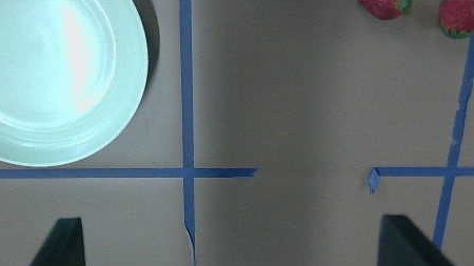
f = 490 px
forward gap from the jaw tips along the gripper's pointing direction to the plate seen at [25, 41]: 263 mm
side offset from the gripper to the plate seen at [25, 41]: Left: 159 mm
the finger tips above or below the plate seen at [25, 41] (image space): Below
